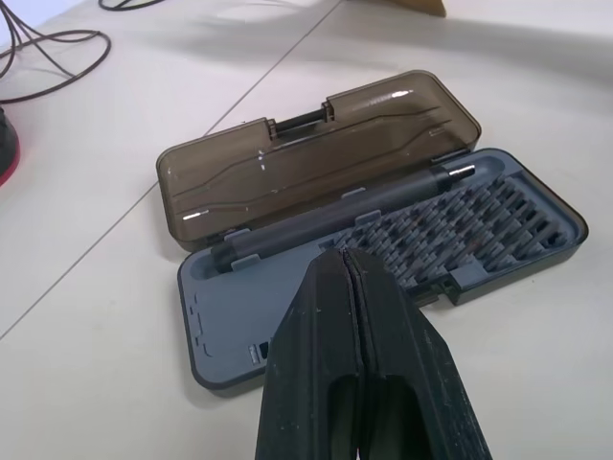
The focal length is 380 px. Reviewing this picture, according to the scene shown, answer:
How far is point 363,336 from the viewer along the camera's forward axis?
0.208 ft

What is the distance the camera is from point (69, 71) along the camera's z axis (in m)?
0.418

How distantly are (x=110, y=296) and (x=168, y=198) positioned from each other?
68 millimetres

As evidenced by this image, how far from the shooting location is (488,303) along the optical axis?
0.184 meters

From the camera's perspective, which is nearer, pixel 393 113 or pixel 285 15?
pixel 393 113

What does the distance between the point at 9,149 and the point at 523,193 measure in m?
0.389

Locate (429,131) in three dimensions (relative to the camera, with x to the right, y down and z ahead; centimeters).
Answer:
(8.3, -6.7, 25.2)

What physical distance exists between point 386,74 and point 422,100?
0.275 ft

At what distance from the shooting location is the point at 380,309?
6.8 centimetres

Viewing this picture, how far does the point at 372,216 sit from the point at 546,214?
8.8 centimetres

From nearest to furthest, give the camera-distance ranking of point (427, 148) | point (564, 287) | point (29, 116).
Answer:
1. point (564, 287)
2. point (427, 148)
3. point (29, 116)

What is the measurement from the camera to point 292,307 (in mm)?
75

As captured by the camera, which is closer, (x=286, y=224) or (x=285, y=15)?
(x=286, y=224)

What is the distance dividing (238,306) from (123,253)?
10.1 centimetres

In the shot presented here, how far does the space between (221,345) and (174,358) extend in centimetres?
3.4

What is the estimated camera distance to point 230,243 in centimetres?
20.4

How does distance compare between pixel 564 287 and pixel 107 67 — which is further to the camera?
pixel 107 67

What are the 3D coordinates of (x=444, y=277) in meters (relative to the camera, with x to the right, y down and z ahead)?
(0.067, 0.022, 0.181)

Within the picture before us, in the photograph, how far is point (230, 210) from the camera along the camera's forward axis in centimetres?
23.1

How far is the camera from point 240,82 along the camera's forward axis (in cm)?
35.7

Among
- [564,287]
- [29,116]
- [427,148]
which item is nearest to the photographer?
[564,287]

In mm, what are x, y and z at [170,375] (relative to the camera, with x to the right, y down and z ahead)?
(-66, 70, 183)

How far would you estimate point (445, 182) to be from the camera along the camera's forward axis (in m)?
0.216
